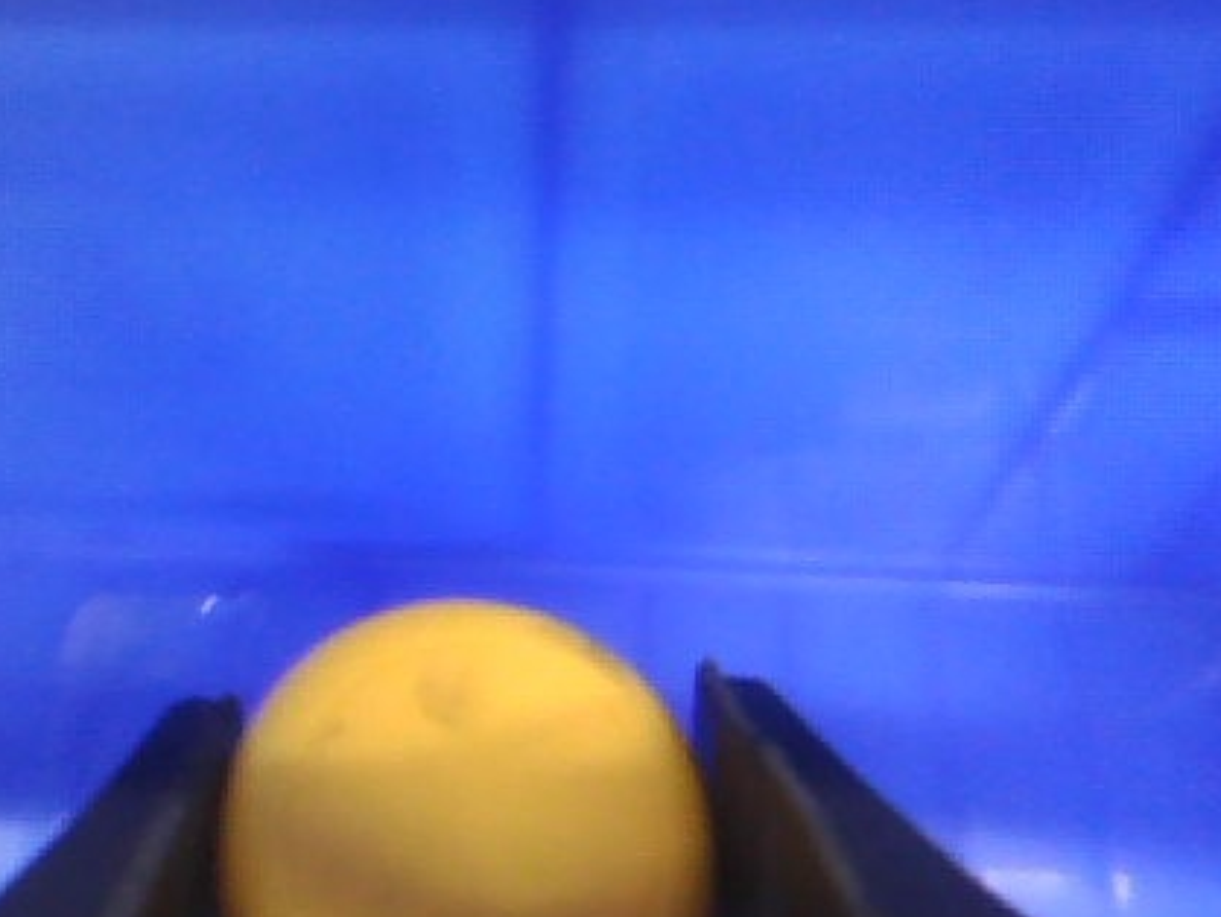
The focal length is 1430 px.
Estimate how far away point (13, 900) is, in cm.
8.4
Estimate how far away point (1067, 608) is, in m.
0.224
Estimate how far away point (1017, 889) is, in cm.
20.7
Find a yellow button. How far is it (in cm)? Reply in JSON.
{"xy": [465, 819], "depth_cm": 10.3}
